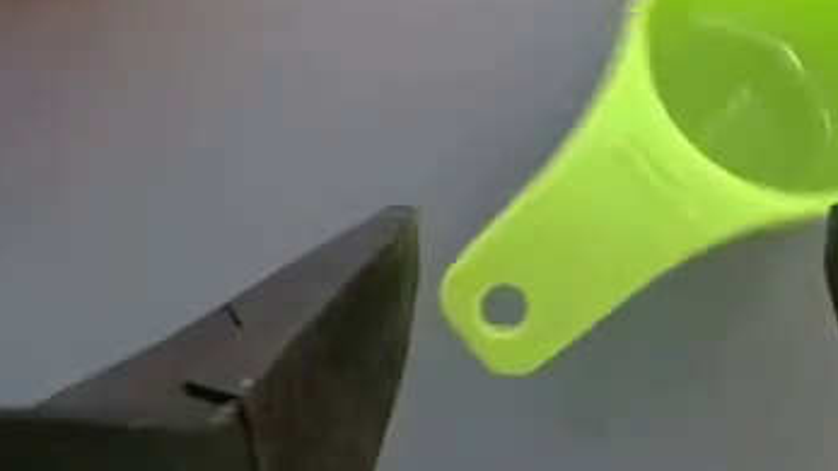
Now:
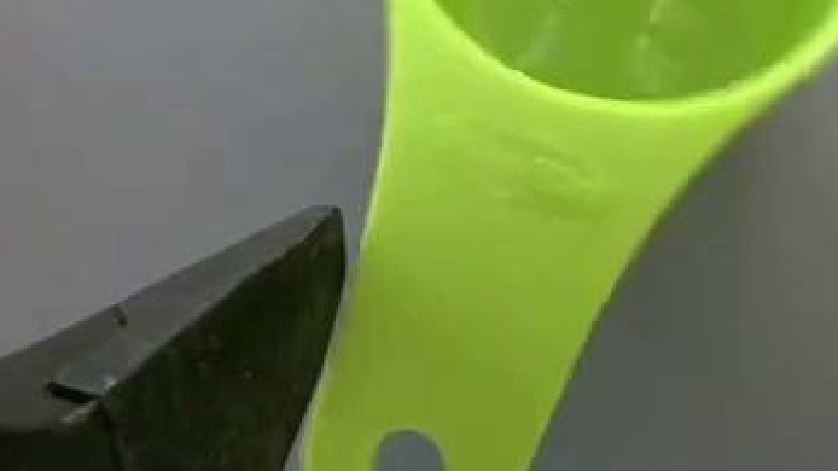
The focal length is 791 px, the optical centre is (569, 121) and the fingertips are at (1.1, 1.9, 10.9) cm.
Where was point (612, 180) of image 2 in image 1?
[698, 213]
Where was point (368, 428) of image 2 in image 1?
[487, 278]
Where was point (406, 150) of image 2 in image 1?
[595, 139]
